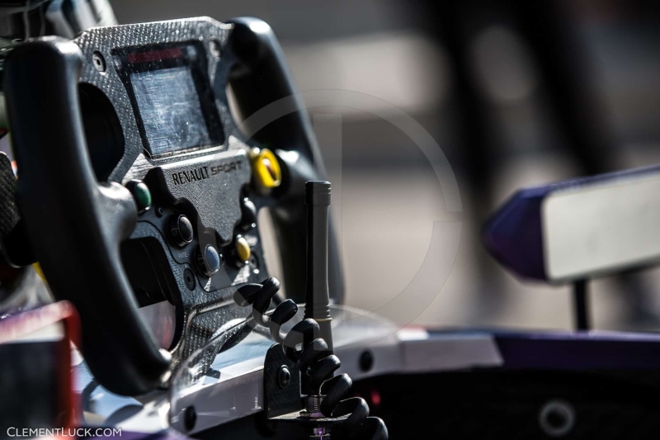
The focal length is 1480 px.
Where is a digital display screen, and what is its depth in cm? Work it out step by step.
Location: (171, 97)
Opposite edges: (148, 46), (195, 149)
Size in the image = sqrt((195 - 148)^2 + (149 - 46)^2) = 113 px
Real size: about 5.7 cm
Depth = focal length * real size / size in the image = 1480 * 5.7 / 113 = 74.7 cm
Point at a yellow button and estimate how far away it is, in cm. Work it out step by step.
Location: (266, 169)
Opposite edges: (259, 149), (271, 188)
Size in the image = sqrt((271 - 259)^2 + (188 - 149)^2) = 41 px
Real size: about 2.2 cm
Depth = focal length * real size / size in the image = 1480 * 2.2 / 41 = 79.4 cm
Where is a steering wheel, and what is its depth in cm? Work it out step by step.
Location: (156, 180)
Opposite edges: (156, 25), (162, 385)
Size in the image = sqrt((162 - 156)^2 + (385 - 25)^2) = 360 px
Real size: about 17.7 cm
Depth = focal length * real size / size in the image = 1480 * 17.7 / 360 = 72.8 cm
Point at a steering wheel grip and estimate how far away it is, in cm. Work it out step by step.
Location: (76, 216)
Opposite edges: (24, 45), (130, 392)
Size in the image = sqrt((130 - 24)^2 + (392 - 45)^2) = 363 px
Real size: about 16.4 cm
Depth = focal length * real size / size in the image = 1480 * 16.4 / 363 = 66.9 cm
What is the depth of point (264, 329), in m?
0.70
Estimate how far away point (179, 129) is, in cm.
75.3
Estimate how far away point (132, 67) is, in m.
0.74
